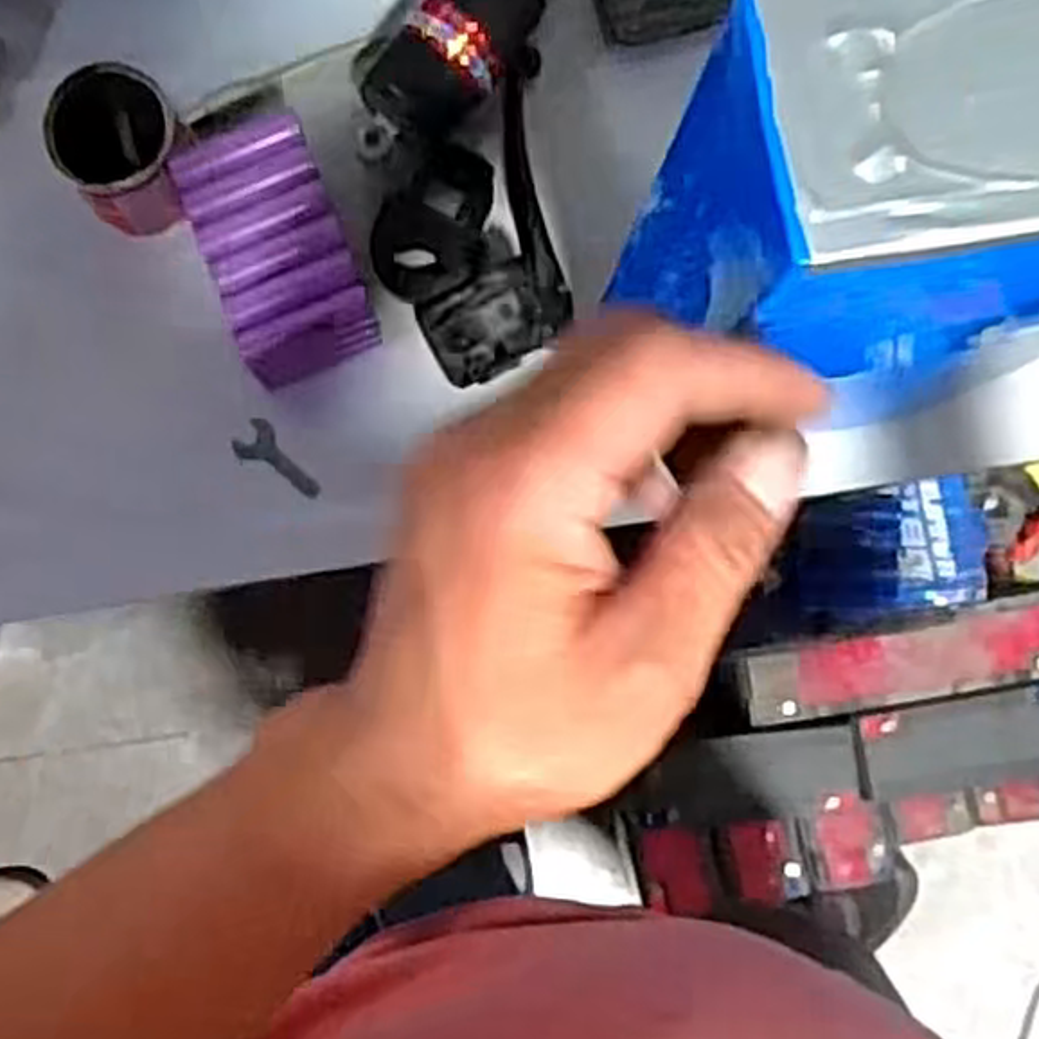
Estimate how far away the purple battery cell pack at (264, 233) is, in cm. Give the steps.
Endpoints: (224, 126), (319, 374)
Actual size ≈ 13.1 cm
Size in the image = √((319 - 224)² + (374 - 126)²) = 266 px
Focal length ≈ 1220 px
Distance = focal length · actual size / size in the image = 1220 · 13.1 / 266 = 60.1 cm
